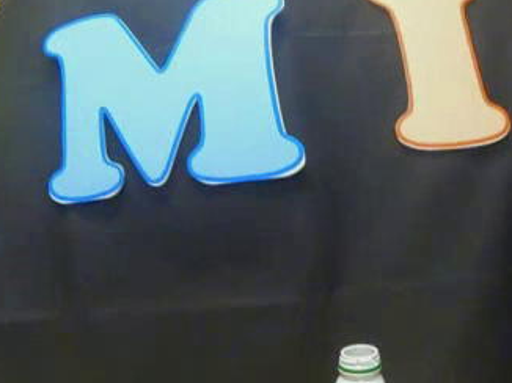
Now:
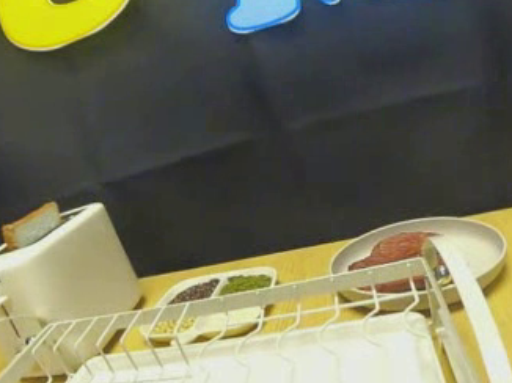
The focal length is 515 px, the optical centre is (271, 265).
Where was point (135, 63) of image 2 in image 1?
out of view
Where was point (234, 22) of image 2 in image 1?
[55, 189]
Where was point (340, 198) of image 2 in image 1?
out of view
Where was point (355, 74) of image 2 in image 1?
[162, 267]
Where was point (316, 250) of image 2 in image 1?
out of view
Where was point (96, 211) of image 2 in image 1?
out of view
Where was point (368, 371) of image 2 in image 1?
out of view
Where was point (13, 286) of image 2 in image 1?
out of view
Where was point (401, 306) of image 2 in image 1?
out of view
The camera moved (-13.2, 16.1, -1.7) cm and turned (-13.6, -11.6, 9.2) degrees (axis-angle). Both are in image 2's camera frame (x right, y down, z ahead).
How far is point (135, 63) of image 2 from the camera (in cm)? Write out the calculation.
Match in image 1: out of view, so can't triangulate
Depth ≈ 68.7 cm
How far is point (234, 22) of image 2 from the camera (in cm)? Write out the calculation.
Match in image 1: (55, 189)
Lens distortion: too large to triangulate
Depth ≈ 64.5 cm
